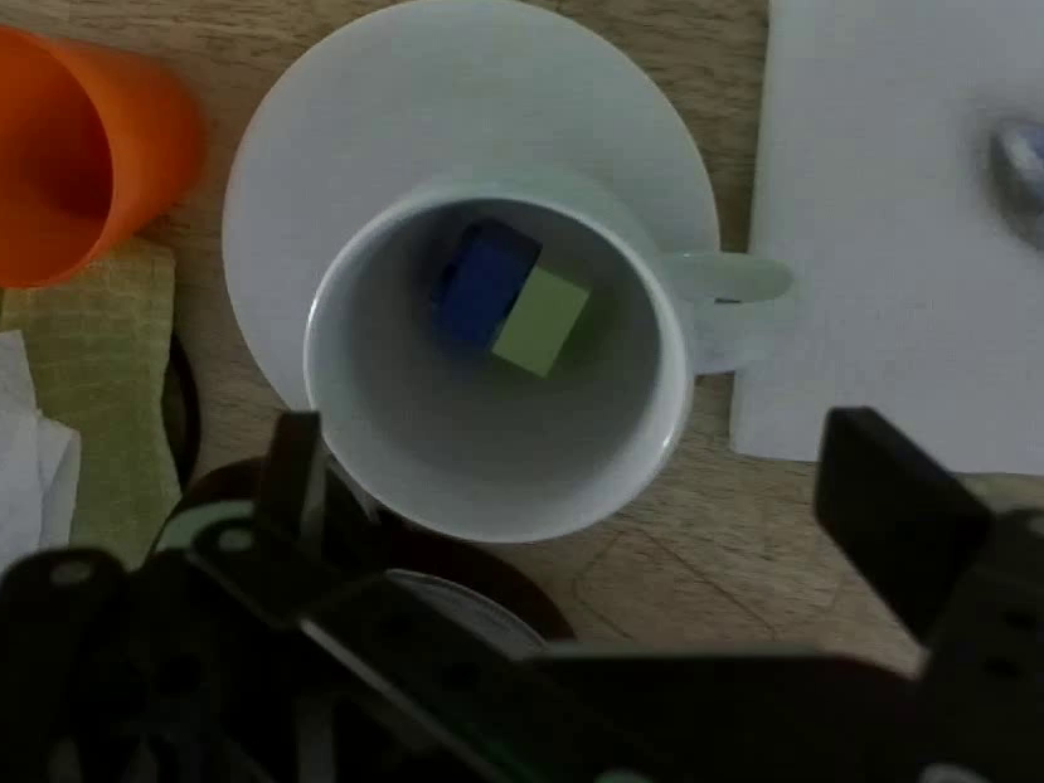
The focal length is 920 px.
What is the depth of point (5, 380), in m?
0.335
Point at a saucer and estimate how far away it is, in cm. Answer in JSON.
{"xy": [367, 116], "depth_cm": 31.2}
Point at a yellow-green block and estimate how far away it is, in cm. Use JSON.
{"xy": [539, 321], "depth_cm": 28.5}
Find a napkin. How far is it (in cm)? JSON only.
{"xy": [897, 356], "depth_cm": 30.5}
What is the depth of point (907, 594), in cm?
13.3
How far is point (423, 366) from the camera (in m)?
0.288
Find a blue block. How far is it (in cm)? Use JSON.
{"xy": [485, 280], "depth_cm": 28.6}
